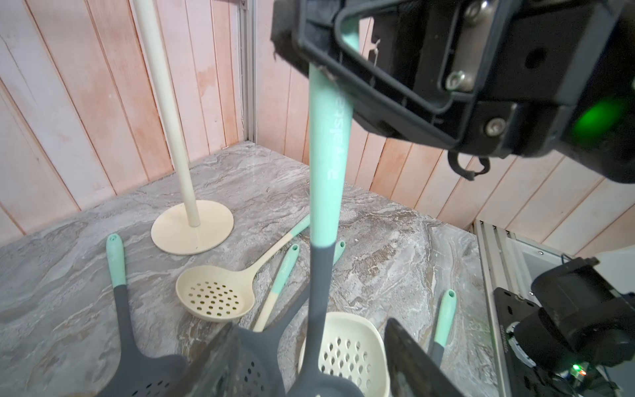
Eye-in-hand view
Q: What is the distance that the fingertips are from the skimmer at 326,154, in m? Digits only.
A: 0.07
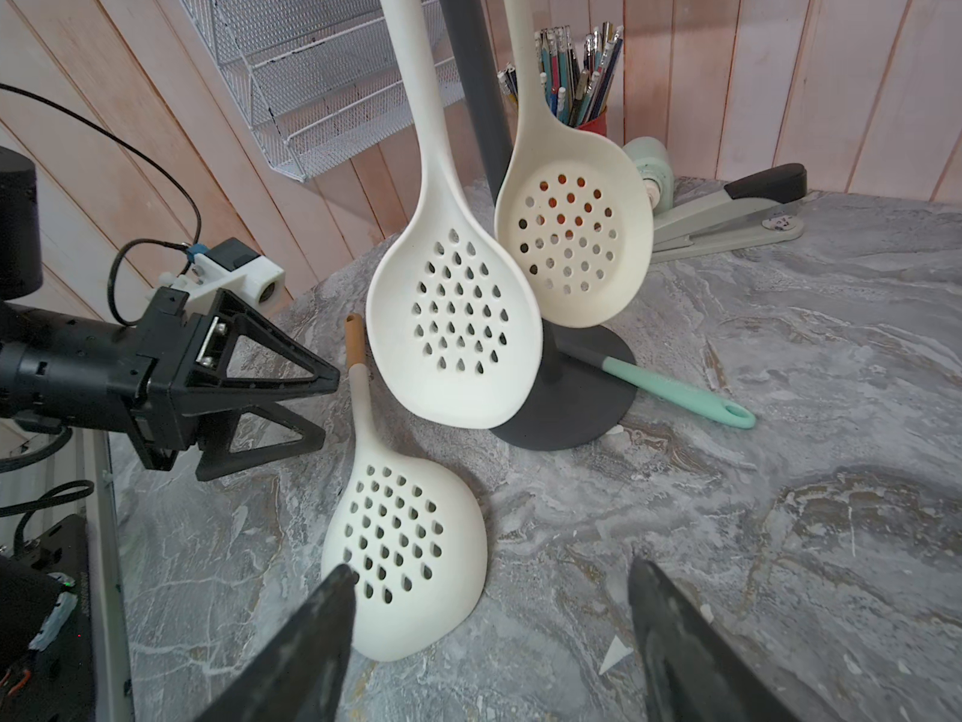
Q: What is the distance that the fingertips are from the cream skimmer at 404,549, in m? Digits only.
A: 0.17
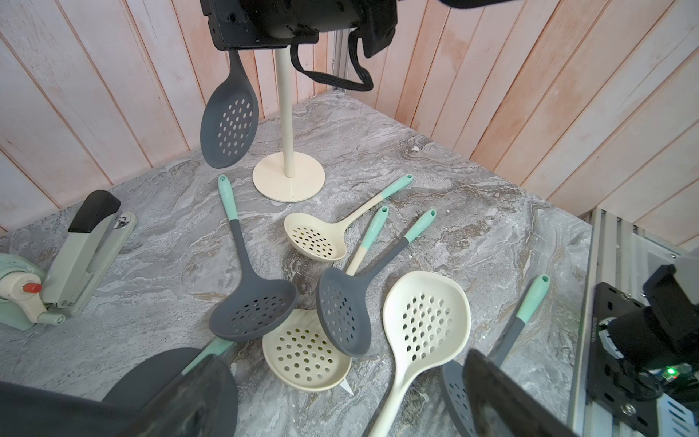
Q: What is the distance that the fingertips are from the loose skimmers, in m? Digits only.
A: 0.26
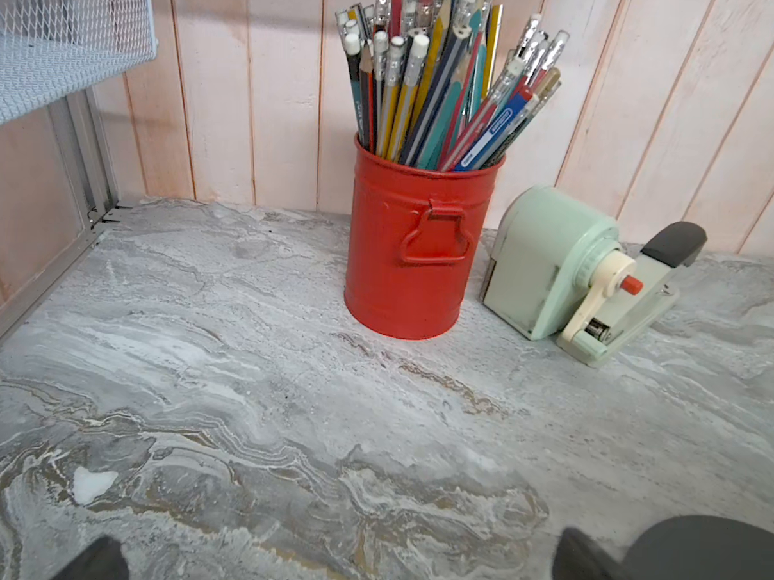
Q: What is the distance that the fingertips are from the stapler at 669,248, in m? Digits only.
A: 0.34
